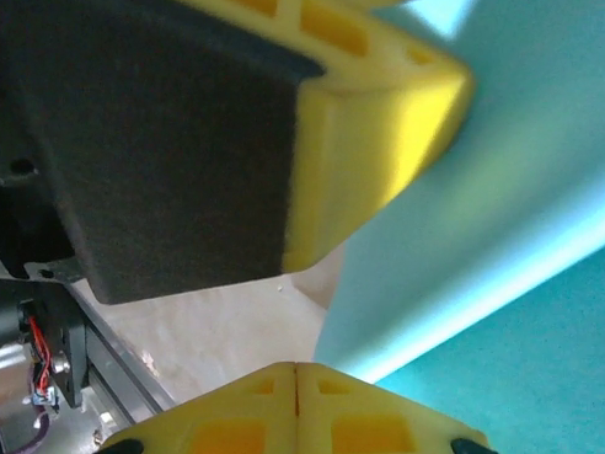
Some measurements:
pixel (551, 47) camera depth: 0.073 metres
d(pixel (551, 47), pixel (268, 270)): 0.055 metres
pixel (600, 227) depth from viewpoint: 0.071 metres
